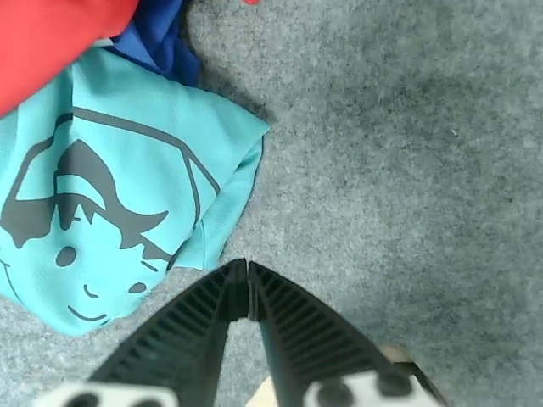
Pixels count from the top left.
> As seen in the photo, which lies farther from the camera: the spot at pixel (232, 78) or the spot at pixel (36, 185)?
The spot at pixel (232, 78).
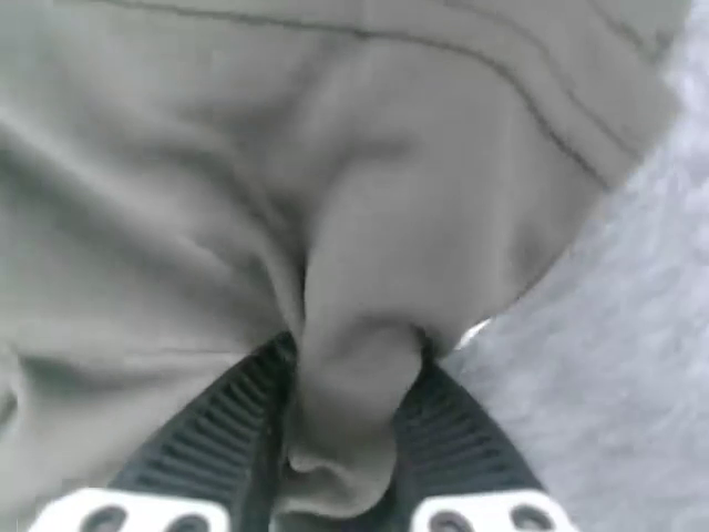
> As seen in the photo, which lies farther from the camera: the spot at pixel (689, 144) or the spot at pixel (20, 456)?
The spot at pixel (20, 456).
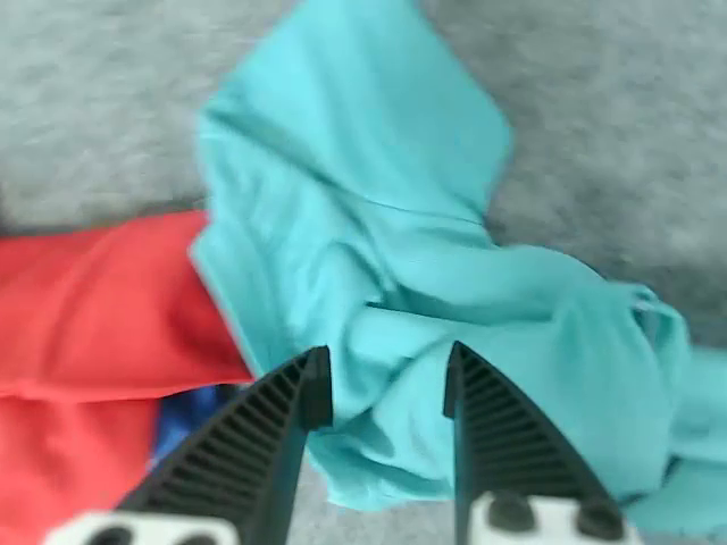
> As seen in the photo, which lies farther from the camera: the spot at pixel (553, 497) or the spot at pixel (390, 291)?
The spot at pixel (390, 291).
